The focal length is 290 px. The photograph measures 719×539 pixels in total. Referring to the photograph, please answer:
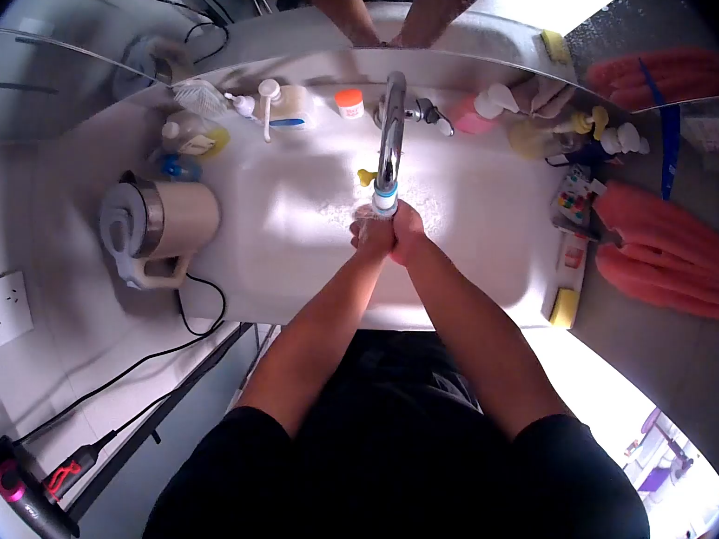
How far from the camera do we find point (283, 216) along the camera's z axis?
0.669 meters

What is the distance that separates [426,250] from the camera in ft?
1.517

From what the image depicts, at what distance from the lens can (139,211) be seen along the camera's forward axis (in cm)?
31.9

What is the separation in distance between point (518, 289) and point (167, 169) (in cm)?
78.6

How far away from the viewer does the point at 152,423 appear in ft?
1.398

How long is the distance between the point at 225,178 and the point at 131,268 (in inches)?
11.58

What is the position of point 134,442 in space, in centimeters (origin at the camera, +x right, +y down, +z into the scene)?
(-44.3, 33.8, 35.0)

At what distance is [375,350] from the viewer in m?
0.533

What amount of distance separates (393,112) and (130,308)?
1.837ft

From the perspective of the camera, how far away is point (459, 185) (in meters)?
0.619

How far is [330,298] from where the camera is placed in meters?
0.403

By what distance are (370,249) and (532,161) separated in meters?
0.409

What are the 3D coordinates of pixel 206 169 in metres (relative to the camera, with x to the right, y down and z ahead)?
(-0.332, -0.223, 0.533)

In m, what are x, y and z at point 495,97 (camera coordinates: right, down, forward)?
(0.200, -0.254, 0.330)

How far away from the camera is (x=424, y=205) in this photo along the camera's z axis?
67.3cm

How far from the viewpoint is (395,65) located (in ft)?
1.263
